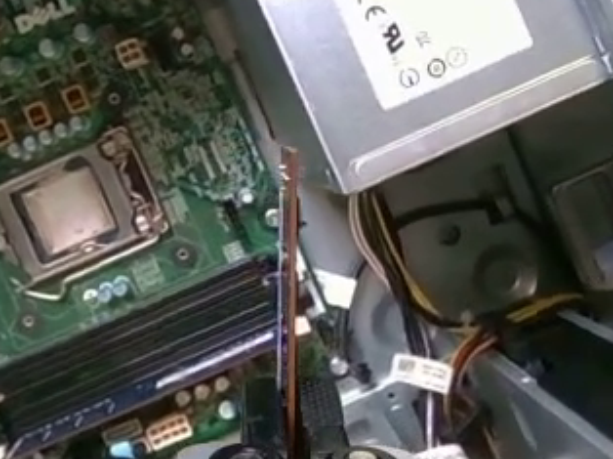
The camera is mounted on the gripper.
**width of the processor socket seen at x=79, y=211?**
2.7 inches

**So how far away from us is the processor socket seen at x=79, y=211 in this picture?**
13.3 inches

